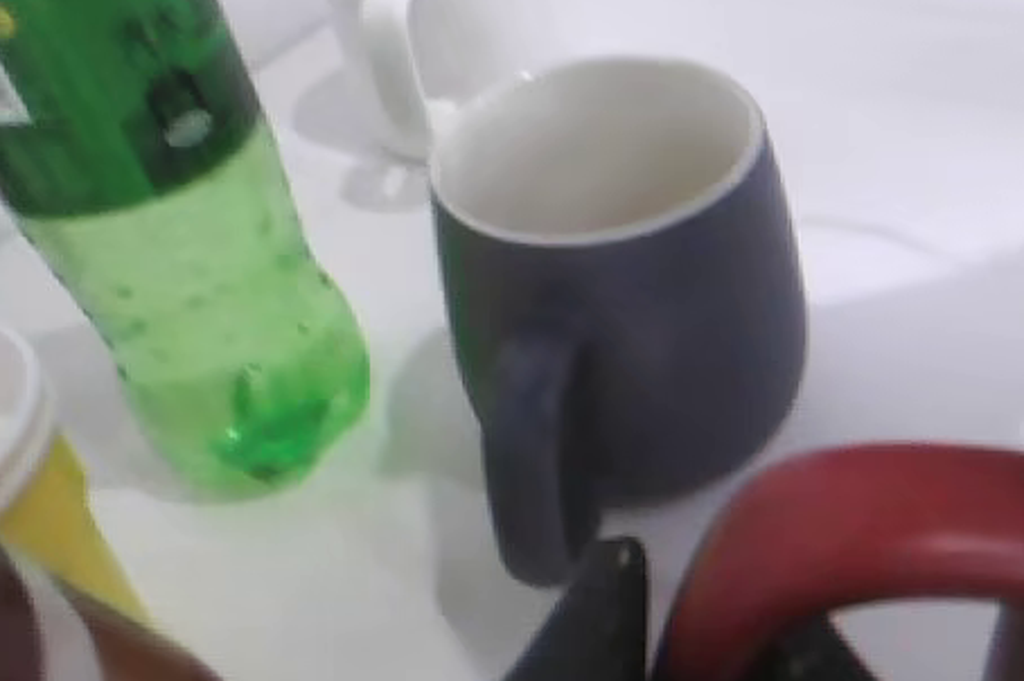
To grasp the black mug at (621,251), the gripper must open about 8.0 centimeters.
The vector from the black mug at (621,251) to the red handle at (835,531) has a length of 14.4 centimeters.
